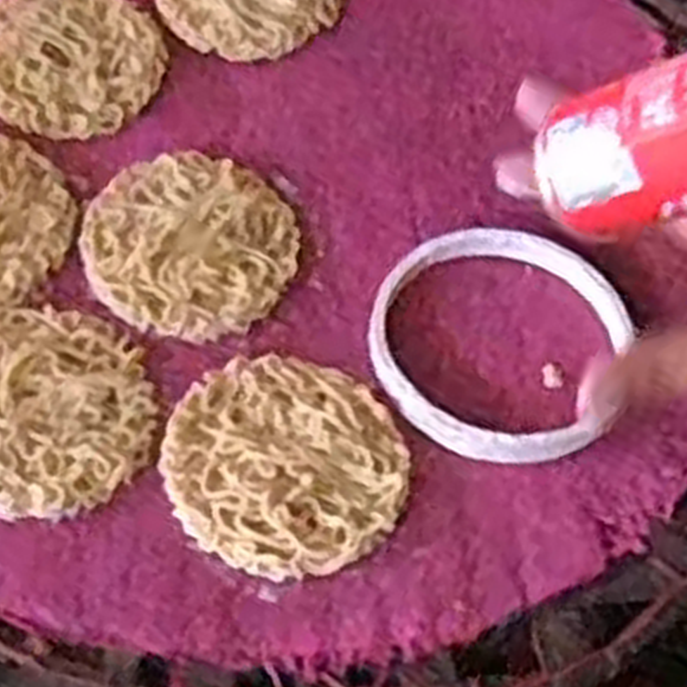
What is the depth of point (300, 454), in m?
0.40
